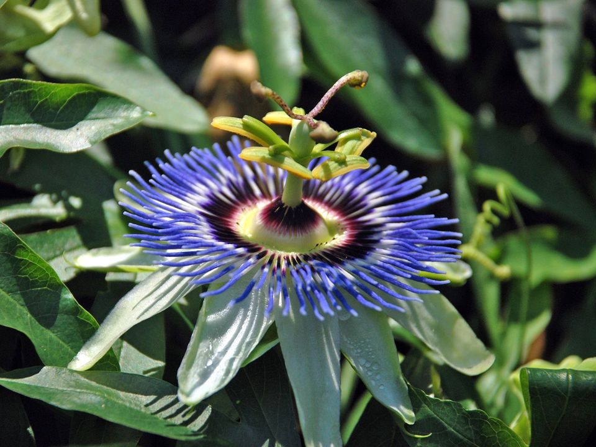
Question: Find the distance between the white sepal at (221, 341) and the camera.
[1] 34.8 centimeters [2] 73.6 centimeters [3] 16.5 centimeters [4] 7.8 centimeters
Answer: [3]

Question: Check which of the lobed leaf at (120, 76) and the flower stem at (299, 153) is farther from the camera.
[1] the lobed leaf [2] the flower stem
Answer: [1]

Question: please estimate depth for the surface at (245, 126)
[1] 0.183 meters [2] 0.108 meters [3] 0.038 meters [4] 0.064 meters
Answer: [1]

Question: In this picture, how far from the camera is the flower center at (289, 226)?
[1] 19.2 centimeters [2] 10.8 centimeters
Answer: [1]

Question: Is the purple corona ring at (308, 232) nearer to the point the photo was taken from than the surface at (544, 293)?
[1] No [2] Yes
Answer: [2]

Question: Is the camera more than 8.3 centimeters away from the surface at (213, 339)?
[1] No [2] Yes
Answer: [2]

